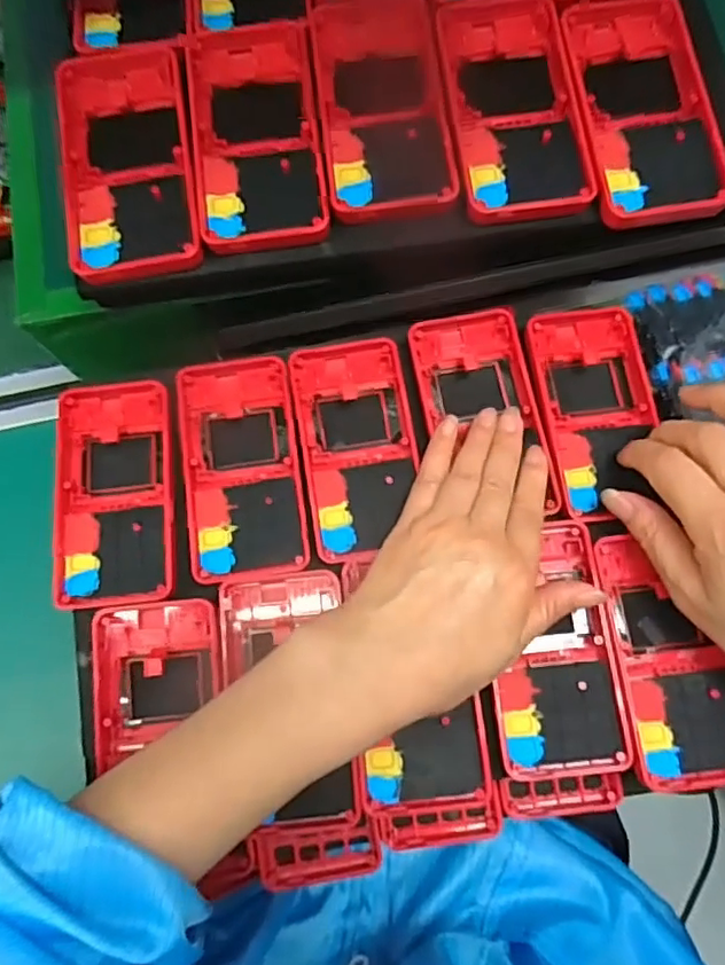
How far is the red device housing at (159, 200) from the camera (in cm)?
33.1
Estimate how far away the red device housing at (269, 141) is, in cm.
33.3
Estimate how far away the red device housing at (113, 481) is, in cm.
36.0
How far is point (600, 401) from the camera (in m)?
0.365
